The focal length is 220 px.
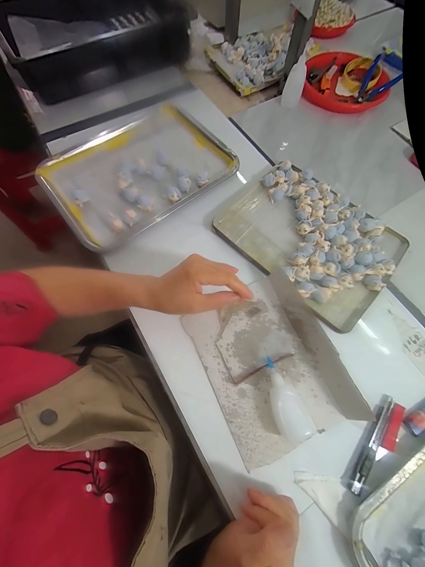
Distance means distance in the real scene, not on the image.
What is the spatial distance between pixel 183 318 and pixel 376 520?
355 millimetres

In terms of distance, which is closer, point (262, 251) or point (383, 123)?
point (262, 251)

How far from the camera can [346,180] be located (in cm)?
48.5

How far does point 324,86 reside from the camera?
0.58m

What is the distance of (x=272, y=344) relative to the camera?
13.56 inches

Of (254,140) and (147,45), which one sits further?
(147,45)

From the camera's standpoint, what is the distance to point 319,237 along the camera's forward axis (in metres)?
0.40

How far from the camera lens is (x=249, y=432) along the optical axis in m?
0.30

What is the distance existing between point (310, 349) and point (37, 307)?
37.9 cm

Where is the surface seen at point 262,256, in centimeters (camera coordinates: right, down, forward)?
(9.1, -4.9, 40.4)

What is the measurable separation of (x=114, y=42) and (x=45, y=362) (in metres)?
0.75

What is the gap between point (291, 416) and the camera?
0.29 meters

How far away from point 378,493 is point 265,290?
0.29 meters

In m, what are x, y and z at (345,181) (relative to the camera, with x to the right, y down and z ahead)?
(0.292, -0.223, 0.484)

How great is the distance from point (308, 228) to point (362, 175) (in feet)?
0.75

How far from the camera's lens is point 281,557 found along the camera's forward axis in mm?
206

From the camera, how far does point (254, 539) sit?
0.707 feet

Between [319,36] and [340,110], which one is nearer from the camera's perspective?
[340,110]

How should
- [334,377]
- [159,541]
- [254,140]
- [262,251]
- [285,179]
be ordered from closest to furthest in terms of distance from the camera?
1. [159,541]
2. [334,377]
3. [262,251]
4. [285,179]
5. [254,140]

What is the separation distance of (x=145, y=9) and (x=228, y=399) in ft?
3.59

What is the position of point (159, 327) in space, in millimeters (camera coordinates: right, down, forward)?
(-86, 71, 356)

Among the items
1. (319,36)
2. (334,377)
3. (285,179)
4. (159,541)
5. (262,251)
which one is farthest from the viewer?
(319,36)

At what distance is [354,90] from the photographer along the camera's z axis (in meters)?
0.58
